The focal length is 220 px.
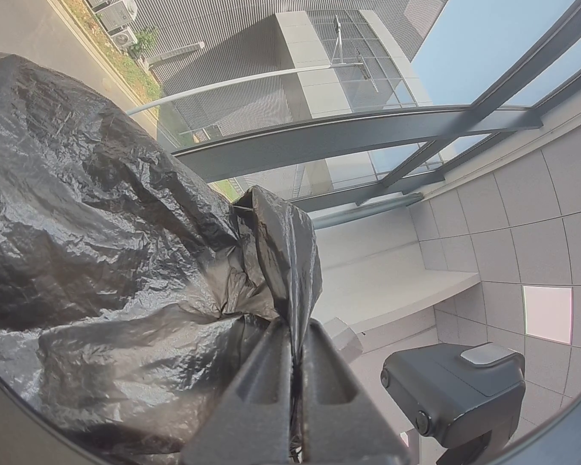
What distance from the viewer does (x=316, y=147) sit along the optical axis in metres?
0.922

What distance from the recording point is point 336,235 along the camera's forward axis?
3439 millimetres

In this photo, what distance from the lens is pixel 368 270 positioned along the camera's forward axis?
3.423m

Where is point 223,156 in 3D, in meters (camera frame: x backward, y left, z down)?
(-0.899, 0.292, -0.327)

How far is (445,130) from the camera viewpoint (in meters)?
0.965

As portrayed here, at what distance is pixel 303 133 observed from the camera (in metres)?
0.920

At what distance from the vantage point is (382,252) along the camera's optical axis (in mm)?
3434

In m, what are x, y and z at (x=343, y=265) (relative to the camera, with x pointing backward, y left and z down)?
(-3.432, -0.832, 0.529)

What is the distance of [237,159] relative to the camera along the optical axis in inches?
35.52

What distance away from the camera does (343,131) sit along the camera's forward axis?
0.929 meters

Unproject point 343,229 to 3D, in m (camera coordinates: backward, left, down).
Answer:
(-3.443, -0.838, -0.032)

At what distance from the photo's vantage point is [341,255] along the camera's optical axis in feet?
11.275
